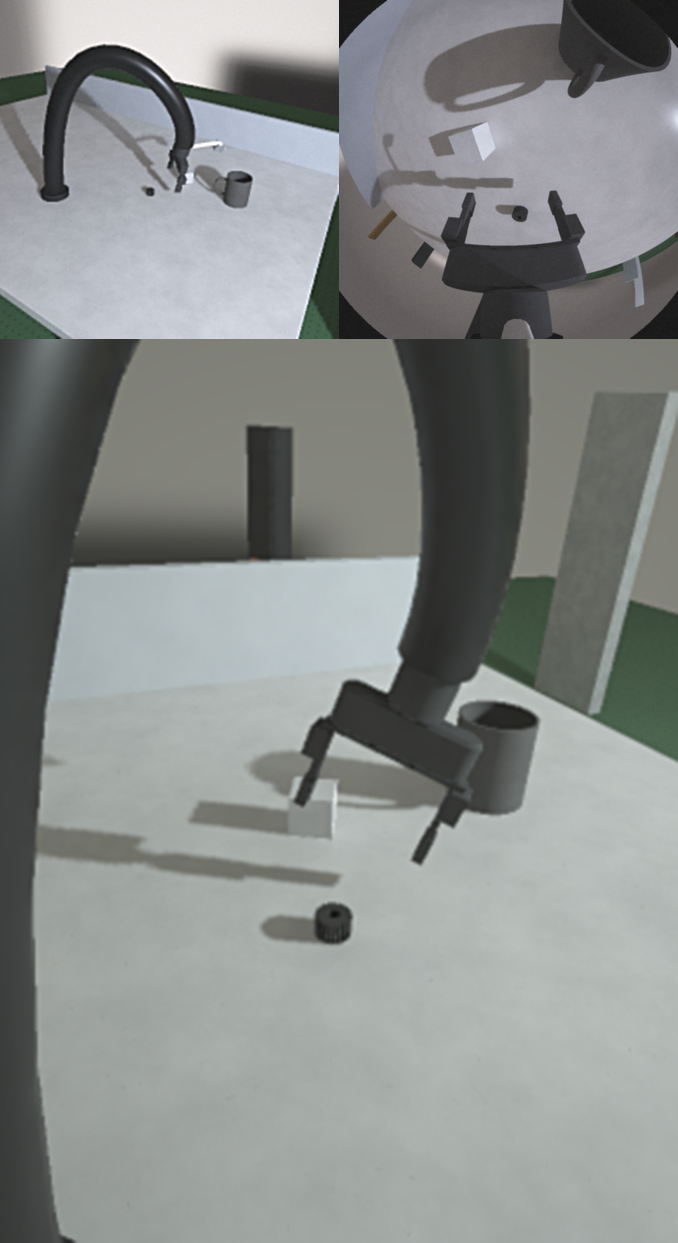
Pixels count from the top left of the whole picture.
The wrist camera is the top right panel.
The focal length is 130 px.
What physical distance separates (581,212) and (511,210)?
0.143m

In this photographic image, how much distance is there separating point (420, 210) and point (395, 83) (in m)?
0.477

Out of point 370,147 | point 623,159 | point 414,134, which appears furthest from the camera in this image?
point 370,147

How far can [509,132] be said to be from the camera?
0.580 ft

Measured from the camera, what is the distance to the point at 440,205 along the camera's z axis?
34.9 centimetres

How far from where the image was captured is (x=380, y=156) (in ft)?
1.229

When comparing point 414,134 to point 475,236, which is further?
point 475,236

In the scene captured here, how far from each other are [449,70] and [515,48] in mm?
107

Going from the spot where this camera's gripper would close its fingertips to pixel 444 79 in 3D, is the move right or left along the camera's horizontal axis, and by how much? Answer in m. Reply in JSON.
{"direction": "left", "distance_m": 0.108}

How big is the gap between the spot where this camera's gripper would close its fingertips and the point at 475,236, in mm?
303

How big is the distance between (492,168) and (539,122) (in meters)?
0.106

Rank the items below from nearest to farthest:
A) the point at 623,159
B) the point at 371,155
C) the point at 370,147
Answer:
1. the point at 623,159
2. the point at 370,147
3. the point at 371,155

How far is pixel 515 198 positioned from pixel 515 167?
0.068 meters

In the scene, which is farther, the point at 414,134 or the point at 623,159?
the point at 414,134

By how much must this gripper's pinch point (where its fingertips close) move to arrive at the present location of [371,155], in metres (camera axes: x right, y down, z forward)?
(-0.695, -0.107, 0.215)

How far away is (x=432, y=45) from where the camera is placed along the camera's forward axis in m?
0.123

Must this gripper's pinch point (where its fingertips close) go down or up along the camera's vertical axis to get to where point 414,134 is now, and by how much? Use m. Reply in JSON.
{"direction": "up", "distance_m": 0.119}

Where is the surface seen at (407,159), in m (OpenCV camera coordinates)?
(-0.289, -0.029, 0.292)

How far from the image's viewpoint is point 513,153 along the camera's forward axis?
0.191 m

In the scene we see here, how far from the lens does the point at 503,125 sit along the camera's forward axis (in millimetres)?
173

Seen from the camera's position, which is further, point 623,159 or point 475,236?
point 475,236

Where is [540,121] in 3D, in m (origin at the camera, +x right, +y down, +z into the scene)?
(0.041, -0.062, 0.157)

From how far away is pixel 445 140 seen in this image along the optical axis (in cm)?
21.6

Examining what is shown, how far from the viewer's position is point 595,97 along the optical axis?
0.383ft

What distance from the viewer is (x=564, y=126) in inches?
5.90

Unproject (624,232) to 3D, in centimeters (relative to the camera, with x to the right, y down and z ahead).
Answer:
(29.2, 15.9, 20.4)

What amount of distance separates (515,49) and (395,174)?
0.552 metres
